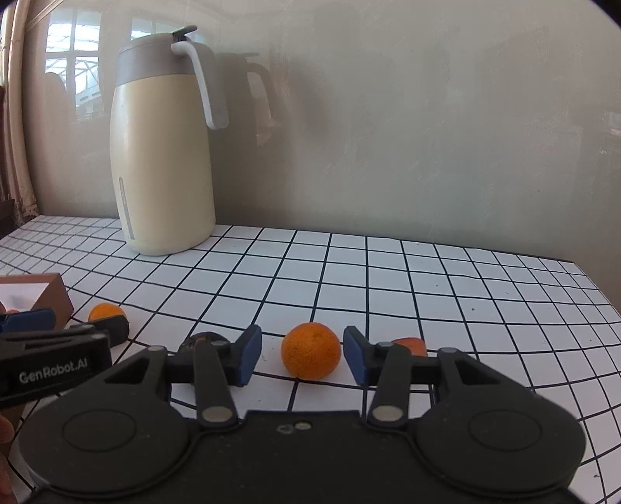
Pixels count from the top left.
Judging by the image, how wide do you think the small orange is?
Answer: 4.0cm
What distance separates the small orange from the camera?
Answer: 17.6cm
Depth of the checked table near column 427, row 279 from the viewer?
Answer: 29.8cm
